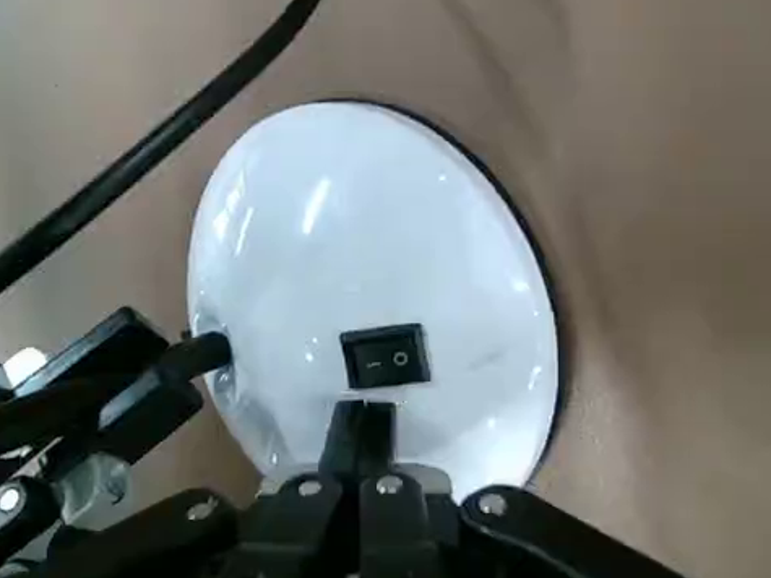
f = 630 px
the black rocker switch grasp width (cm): 1.5
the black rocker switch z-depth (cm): 16.8
